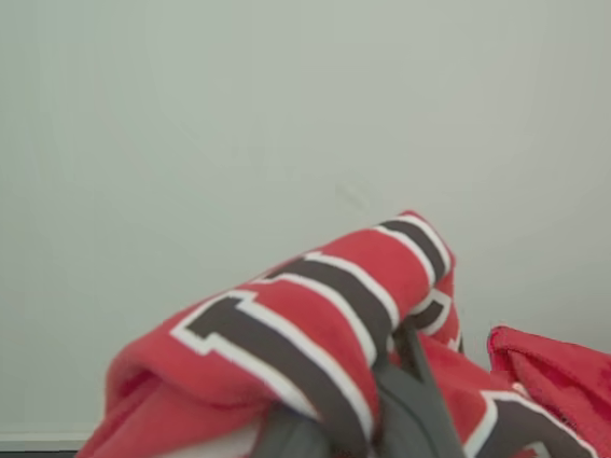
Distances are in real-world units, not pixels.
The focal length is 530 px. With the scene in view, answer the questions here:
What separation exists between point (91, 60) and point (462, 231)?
0.471m

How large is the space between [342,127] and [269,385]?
0.559 m

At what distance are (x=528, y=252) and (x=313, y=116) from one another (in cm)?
32.0

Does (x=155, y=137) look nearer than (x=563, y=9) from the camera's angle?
No

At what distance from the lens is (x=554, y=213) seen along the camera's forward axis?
0.622 m

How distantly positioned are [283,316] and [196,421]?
0.066 ft

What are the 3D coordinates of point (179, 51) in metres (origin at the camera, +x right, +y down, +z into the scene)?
(-0.136, -0.192, 0.602)

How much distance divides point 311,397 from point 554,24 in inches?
23.42

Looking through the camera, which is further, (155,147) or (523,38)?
(155,147)

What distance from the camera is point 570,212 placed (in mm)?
619

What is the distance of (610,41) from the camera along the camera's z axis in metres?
0.544

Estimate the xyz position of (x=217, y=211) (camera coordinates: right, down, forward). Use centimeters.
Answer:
(-10.8, -2.0, 66.6)

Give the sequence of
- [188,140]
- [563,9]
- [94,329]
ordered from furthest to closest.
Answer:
[94,329] > [188,140] > [563,9]

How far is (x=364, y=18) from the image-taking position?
0.568 meters

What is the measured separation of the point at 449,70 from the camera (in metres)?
0.576

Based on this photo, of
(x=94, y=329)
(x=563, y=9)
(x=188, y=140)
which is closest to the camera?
(x=563, y=9)

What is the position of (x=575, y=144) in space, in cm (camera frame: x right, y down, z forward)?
(31.7, -10.0, 58.9)

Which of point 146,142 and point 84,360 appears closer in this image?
point 146,142

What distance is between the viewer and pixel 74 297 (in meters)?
0.732

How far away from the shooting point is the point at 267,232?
26.36 inches

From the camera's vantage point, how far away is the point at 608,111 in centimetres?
57.0

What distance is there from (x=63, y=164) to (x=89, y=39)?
0.151 meters

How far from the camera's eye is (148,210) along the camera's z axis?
67.4 centimetres
